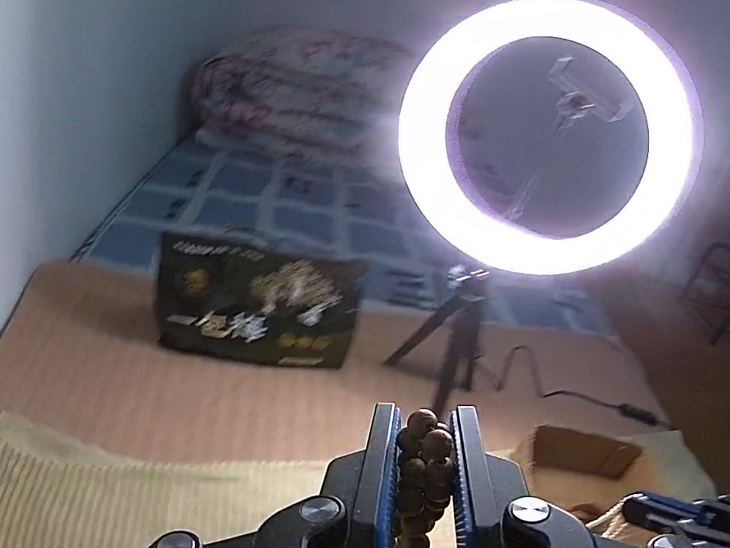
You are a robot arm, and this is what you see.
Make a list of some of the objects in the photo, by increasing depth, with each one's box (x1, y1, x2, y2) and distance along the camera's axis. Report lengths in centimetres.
black tripod: [384, 266, 488, 418]; 49.1 cm
cardboard box: [514, 425, 644, 521]; 52.6 cm

